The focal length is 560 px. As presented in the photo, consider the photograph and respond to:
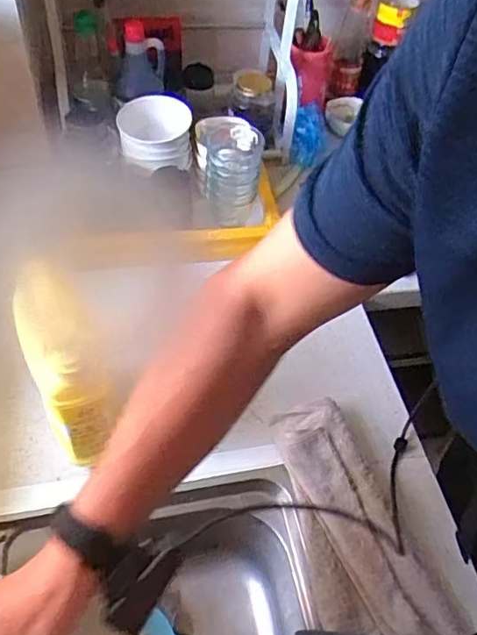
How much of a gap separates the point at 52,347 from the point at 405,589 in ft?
1.438

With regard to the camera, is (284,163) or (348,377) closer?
(348,377)

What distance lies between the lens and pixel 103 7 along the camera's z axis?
92.2 cm

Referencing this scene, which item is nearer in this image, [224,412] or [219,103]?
[224,412]

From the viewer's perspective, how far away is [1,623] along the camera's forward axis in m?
0.370

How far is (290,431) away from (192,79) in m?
0.721

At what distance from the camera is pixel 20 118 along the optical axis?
0.909 metres

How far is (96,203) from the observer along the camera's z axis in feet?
2.779

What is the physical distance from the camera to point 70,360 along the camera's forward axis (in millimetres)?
507

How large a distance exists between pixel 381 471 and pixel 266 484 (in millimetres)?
147

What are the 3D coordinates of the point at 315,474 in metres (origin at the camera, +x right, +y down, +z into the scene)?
(0.090, 0.184, 0.655)

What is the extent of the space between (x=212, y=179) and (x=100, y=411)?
16.35 inches

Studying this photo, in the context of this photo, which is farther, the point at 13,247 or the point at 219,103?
the point at 219,103

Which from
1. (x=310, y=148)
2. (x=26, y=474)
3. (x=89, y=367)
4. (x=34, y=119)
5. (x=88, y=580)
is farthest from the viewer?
(x=310, y=148)

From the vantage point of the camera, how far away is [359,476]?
2.171 feet

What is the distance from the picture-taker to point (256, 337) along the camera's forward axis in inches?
16.75

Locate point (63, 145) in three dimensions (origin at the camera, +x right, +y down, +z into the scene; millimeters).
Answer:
(-256, -252, 830)

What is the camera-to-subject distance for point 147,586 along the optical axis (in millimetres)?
402

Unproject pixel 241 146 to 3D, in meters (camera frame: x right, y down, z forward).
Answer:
(0.005, -0.270, 0.893)

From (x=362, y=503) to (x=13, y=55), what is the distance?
0.764 m

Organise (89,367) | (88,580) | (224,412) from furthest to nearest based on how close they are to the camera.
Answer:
(89,367)
(224,412)
(88,580)

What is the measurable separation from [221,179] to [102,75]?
29.5 centimetres

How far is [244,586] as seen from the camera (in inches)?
28.73
